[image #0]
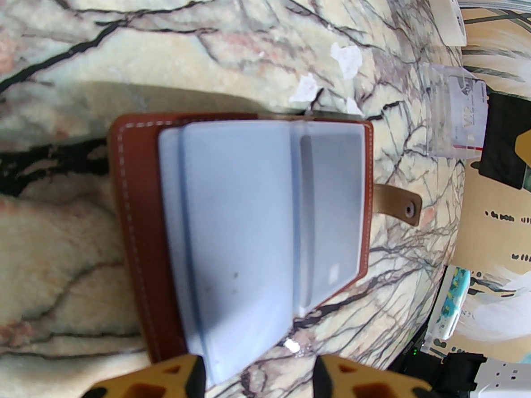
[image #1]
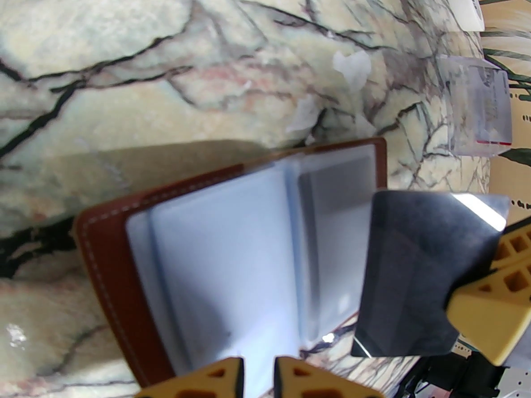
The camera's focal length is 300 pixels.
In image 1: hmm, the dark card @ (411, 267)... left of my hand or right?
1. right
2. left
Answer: 1
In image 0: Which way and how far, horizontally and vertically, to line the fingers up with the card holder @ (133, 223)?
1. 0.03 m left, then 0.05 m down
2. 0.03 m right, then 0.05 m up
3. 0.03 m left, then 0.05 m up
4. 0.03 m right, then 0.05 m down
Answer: 3
